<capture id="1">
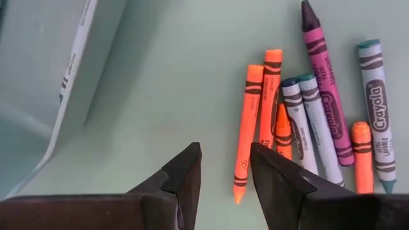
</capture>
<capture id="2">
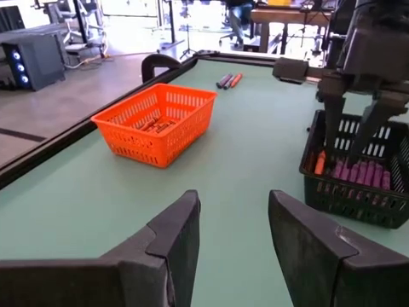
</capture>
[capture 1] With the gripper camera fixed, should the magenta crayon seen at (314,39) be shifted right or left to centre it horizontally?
Left.

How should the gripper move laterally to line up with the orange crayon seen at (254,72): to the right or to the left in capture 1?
Right.

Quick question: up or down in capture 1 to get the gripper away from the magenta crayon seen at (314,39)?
Down.

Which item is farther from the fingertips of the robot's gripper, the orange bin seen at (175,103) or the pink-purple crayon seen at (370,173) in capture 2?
The orange bin.

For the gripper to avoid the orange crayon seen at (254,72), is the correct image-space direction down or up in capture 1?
Down.

